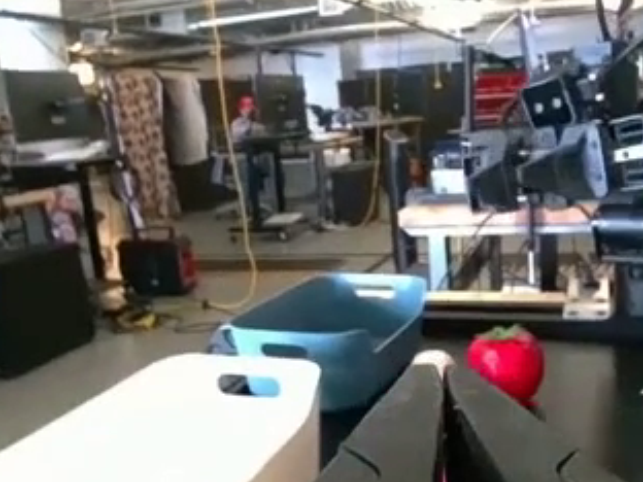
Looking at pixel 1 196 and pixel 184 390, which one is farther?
pixel 1 196

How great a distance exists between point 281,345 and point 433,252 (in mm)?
1292

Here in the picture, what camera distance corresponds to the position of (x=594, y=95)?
21.58 inches

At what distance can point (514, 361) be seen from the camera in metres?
0.543

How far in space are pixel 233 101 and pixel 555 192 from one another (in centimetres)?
484.9

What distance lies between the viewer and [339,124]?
5085 millimetres

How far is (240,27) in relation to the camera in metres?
5.093

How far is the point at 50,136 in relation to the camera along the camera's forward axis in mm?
3967

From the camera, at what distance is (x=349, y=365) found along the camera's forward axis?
0.569m

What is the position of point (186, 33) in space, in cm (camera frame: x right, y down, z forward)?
(-98.1, -152.4, 514.9)

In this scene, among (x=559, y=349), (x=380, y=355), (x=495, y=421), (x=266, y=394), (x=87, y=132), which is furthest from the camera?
(x=87, y=132)

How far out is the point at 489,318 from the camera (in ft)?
2.467

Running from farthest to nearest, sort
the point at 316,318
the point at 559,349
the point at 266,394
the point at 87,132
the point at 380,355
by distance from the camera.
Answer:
the point at 87,132 → the point at 316,318 → the point at 559,349 → the point at 380,355 → the point at 266,394

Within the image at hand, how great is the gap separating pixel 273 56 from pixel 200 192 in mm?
1163

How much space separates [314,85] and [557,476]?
5160mm

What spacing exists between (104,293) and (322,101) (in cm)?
210.3

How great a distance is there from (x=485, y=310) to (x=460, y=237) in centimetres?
113.5

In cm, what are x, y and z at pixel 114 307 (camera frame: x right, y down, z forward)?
(-120.5, 39.9, 403.3)

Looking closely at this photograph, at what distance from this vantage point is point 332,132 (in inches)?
199.14

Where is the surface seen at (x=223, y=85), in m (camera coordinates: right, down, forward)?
(-0.711, -1.149, 5.134)

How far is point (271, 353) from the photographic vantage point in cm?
58.8

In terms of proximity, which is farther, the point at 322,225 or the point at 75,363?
the point at 322,225

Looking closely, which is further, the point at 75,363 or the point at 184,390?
the point at 75,363
